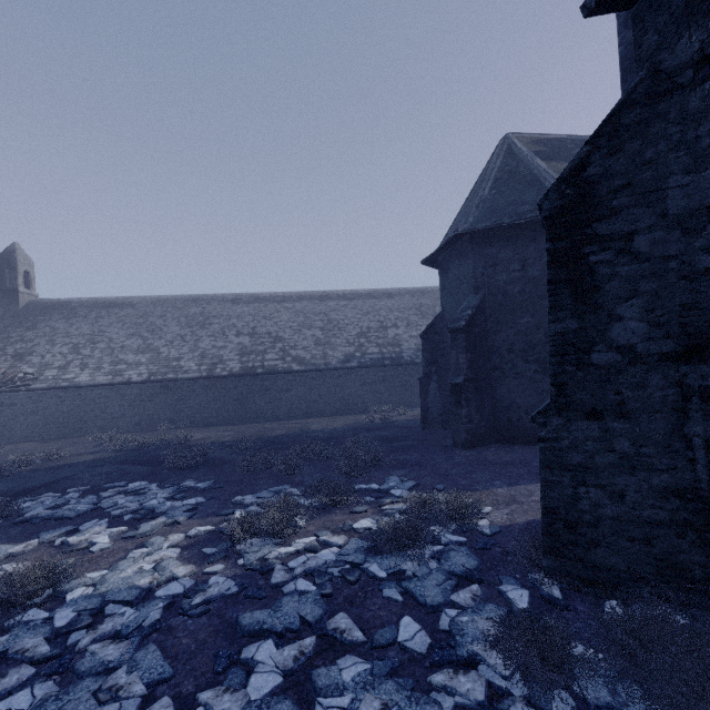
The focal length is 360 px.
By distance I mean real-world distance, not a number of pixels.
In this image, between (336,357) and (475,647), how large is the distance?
63.9ft

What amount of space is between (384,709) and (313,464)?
8.20m

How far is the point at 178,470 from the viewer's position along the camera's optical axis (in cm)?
1136

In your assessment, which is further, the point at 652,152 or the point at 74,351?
the point at 74,351

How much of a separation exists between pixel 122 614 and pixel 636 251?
770 cm

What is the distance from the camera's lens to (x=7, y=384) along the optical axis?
19.3m

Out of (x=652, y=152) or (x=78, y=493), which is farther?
(x=78, y=493)

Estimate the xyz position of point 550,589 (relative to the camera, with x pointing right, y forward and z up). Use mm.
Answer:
(2445, 4434, -2930)

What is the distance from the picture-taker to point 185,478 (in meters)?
10.5

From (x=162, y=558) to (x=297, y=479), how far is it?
13.7 feet

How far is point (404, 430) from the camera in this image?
1532 cm

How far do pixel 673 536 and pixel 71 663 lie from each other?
6.73 m

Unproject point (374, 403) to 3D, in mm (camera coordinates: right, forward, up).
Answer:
(1236, 22594, -3071)

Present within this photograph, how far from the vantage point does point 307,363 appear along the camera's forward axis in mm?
22219

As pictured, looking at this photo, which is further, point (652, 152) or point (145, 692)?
point (652, 152)

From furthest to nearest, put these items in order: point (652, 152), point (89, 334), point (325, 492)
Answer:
1. point (89, 334)
2. point (325, 492)
3. point (652, 152)

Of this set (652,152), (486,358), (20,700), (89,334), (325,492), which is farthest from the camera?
(89,334)

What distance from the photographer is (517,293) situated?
1166 centimetres

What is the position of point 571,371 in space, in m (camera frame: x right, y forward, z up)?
(2.73, 4.46, -0.20)

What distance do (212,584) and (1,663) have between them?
2197 mm

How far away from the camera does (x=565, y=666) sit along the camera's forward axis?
3.30 metres

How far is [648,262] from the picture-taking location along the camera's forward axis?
4.08 m

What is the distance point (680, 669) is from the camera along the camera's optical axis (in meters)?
2.98
